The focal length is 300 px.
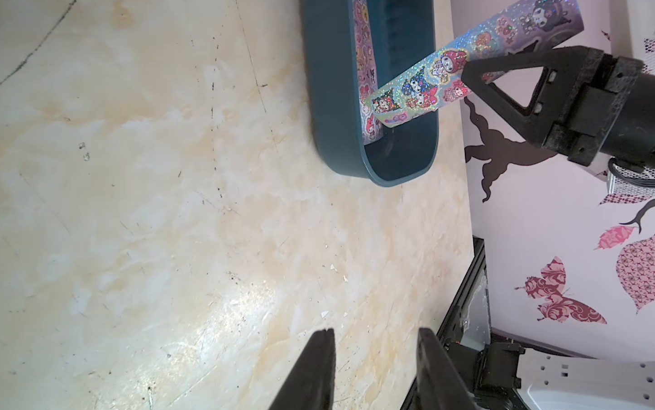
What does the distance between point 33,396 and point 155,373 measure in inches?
2.06

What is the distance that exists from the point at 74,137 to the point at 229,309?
0.14 metres

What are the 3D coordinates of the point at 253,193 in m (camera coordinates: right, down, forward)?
(-0.056, -0.009, 0.249)

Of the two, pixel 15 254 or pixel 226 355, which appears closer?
pixel 15 254

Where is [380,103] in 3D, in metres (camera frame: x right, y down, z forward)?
(0.053, -0.094, 0.288)

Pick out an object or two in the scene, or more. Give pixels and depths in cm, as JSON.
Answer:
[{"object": "box", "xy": [331, 57], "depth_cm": 24.3}]

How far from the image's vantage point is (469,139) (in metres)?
0.68

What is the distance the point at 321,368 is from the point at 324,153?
21.7 centimetres

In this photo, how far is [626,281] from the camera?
57.9 cm

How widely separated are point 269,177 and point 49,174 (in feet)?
0.41

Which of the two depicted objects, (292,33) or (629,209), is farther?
(629,209)

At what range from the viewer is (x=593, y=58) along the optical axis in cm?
16.4

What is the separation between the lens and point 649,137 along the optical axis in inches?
6.52

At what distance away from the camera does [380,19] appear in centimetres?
34.8

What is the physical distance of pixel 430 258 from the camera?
0.52 m

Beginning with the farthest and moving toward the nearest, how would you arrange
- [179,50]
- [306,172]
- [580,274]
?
[580,274] > [306,172] > [179,50]

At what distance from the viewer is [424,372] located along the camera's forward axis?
0.08 meters

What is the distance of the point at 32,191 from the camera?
162 mm
